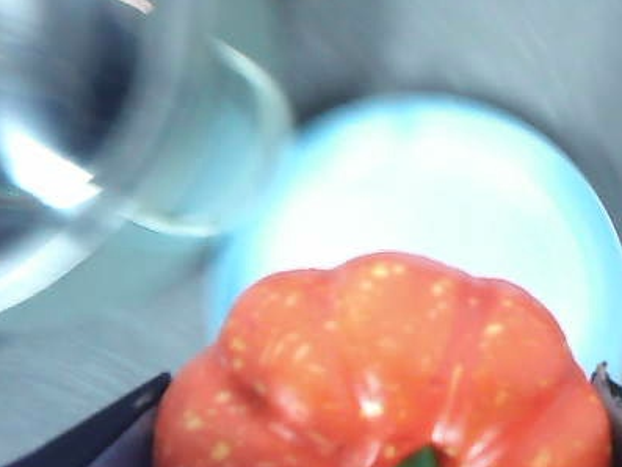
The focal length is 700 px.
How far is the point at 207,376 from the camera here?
0.109 metres

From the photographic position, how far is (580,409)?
104mm

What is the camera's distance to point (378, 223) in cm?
36.2

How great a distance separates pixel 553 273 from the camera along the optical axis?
0.345 m

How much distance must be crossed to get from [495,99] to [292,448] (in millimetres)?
292

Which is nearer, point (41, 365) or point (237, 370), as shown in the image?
point (237, 370)

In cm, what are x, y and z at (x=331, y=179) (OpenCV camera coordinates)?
(1.0, -2.7, 35.8)

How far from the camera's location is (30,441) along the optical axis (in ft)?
1.296

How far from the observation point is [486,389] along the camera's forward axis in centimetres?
9.8

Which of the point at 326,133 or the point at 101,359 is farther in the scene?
the point at 101,359

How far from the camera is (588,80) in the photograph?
1.142 feet

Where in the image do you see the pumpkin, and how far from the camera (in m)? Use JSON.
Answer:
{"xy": [387, 431], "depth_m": 0.096}

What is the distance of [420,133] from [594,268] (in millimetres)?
109

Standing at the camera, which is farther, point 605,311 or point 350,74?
point 350,74

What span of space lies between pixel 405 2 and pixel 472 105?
64 millimetres

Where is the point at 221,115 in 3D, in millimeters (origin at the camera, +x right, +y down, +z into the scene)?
(-32, -43, 264)

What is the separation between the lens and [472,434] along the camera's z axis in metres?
0.096

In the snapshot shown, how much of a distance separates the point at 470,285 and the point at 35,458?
0.220 feet

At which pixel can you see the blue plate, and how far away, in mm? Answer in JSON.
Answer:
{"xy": [497, 196], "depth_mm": 350}
